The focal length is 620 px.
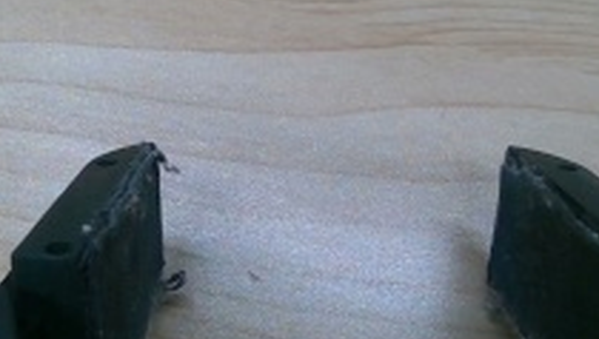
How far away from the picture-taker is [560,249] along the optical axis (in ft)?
0.261

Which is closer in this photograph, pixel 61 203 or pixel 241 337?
pixel 61 203

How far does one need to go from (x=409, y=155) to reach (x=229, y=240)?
39mm

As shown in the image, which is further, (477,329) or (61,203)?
(477,329)

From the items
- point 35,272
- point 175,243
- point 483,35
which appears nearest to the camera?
point 35,272

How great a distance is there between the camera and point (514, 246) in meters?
0.090

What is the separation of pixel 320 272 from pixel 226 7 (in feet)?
0.210

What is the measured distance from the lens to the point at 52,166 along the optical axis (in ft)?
0.378

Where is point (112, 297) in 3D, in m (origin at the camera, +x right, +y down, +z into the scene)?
(-0.022, 0.015, 0.072)

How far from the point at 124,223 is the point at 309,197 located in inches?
1.80

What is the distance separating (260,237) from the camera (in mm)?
111

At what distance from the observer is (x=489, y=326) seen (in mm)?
106

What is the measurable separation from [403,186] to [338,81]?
2.7 centimetres

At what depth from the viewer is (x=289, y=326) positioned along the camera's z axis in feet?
0.340

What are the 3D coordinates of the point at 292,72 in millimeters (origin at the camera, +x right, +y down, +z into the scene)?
(-2, -20, 129)

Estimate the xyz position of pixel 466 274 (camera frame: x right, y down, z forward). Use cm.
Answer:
(2.9, 1.9, 11.0)

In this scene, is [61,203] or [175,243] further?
[175,243]

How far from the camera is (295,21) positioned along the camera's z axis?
136 mm

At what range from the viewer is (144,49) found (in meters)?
0.130

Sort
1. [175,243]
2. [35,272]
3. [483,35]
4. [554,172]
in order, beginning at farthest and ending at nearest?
[483,35] > [175,243] > [554,172] > [35,272]

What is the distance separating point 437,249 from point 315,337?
0.027m

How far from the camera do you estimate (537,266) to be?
0.277 feet

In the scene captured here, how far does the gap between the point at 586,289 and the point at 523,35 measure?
0.256 ft
